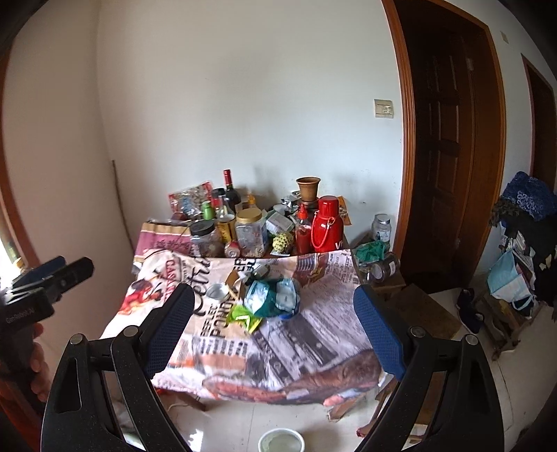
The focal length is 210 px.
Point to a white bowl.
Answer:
[281, 440]

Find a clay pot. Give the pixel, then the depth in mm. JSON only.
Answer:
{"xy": [308, 187], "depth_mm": 698}

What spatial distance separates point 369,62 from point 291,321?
39.69 inches

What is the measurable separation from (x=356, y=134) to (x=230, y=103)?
549 mm

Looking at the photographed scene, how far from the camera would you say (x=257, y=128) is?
0.83 metres

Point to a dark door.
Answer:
(448,139)

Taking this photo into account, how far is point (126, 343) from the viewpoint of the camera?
59 mm

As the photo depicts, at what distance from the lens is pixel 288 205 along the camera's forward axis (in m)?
0.92

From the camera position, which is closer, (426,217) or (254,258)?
(254,258)

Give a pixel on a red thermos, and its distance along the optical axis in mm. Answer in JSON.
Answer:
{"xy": [325, 224], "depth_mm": 632}

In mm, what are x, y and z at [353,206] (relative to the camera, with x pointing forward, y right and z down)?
(961, 384, -114)

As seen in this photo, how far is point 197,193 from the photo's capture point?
3.149 feet

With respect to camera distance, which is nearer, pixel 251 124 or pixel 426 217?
pixel 251 124

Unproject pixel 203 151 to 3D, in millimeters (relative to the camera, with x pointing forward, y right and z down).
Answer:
(882, -307, -353)

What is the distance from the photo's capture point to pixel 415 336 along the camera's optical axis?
0.06 metres

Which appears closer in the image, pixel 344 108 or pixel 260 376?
pixel 260 376

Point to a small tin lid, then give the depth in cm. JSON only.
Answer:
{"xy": [217, 290], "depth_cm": 60.7}

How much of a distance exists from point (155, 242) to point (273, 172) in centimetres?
57.1

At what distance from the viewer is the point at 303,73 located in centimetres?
69.5

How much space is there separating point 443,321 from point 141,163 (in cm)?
157.2

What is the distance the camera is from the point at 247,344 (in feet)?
1.42

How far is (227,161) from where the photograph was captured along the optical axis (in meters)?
0.90

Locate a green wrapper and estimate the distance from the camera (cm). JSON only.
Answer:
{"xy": [243, 318], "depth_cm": 48.8}
